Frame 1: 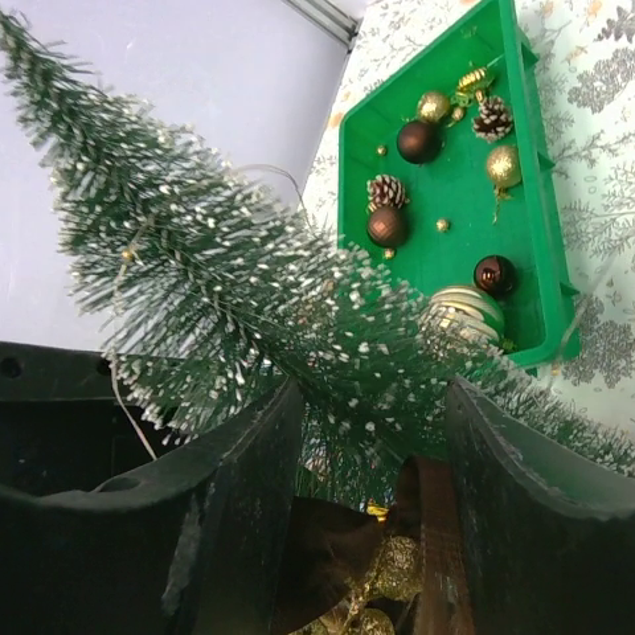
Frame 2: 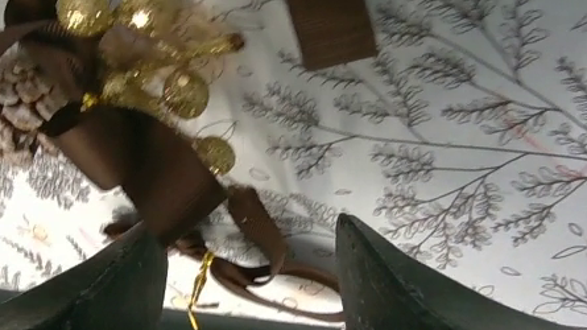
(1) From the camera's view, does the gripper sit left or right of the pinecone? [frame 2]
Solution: right
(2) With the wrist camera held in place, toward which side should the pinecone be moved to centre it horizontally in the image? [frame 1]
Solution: left
